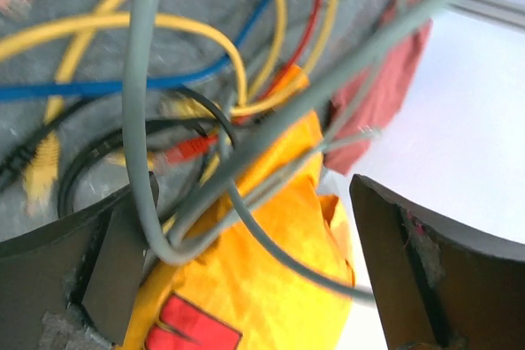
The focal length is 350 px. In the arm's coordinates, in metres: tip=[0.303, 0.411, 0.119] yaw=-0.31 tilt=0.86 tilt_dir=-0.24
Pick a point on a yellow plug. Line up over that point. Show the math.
Yellow plug: pixel (41, 175)
Going straight down, the gripper lands at: (113, 88)
Offset right in the image ≈ -0.055 m
Offset up in the image ≈ -0.025 m
Image right, in the arm's axes = (cos(yaw), sin(yaw)) = (cos(-0.31), sin(-0.31)) = (0.952, -0.305)
Image up, in the arm's axes = (-sin(yaw), cos(yaw)) = (0.305, 0.952)
Move = offset right × image right + offset up × image up = -0.055 × (0.952, -0.305) + (-0.025) × (0.305, 0.952) = (-0.060, -0.007) m
Goal = tip + move = (0.303, 0.411) + (-0.060, -0.007) = (0.243, 0.404) m
Distance to move = √((-0.060)² + (-0.007)²) = 0.060 m
Lined up already (within 0.02 m)? 0.060 ≥ 0.02, so no
